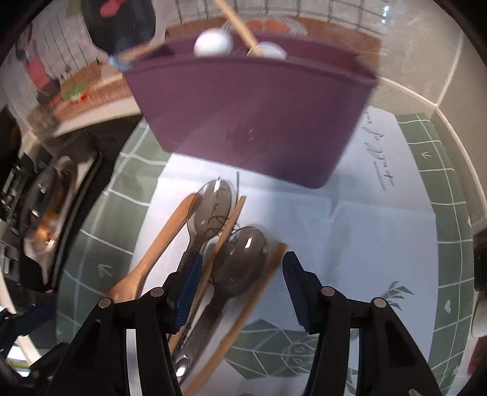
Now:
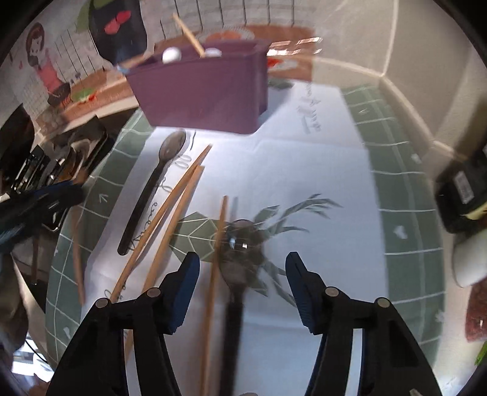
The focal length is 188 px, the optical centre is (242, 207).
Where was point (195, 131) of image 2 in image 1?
[237, 175]
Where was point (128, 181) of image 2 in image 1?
[139, 246]
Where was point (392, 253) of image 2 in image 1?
[438, 329]
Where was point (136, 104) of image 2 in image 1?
[138, 111]
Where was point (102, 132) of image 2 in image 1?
[94, 153]
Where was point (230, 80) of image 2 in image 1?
[327, 115]
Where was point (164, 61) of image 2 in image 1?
[199, 52]
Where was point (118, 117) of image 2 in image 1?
[116, 127]
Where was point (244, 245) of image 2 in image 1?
hidden
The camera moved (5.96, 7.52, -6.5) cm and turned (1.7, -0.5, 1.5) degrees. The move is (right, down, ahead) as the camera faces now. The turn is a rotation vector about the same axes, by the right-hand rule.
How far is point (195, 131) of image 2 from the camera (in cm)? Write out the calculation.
Match in image 1: (237, 175)
Lens distortion: too large to triangulate
Depth by eye ~ 23.2 cm
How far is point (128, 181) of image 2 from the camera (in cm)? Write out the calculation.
Match in image 1: (139, 246)
Lens distortion: too large to triangulate
Depth by eye ~ 20.6 cm
